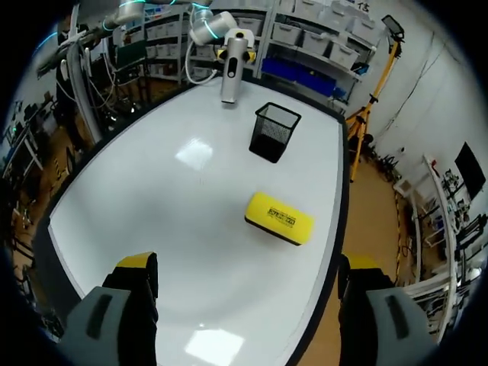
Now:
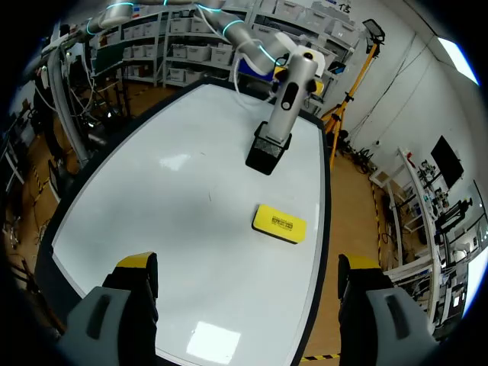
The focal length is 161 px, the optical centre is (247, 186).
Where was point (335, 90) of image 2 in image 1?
[360, 92]
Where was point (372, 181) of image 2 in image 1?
[396, 190]
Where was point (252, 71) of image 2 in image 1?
[276, 71]
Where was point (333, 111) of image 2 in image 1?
[358, 114]
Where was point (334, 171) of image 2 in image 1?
[357, 177]
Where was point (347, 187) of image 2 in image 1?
[370, 194]
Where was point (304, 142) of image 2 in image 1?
[318, 133]
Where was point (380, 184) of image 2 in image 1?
[404, 194]
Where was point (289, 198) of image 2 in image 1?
[296, 191]
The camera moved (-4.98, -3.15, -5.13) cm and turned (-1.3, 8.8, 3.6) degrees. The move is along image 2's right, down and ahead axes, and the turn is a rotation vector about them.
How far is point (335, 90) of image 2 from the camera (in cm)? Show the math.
Same point in image 1: (360, 92)
Lens distortion: too large to triangulate
Estimated depth ≈ 170.4 cm
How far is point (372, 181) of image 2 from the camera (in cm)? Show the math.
Same point in image 1: (396, 190)
Lens distortion: too large to triangulate
Estimated depth ≈ 199.2 cm
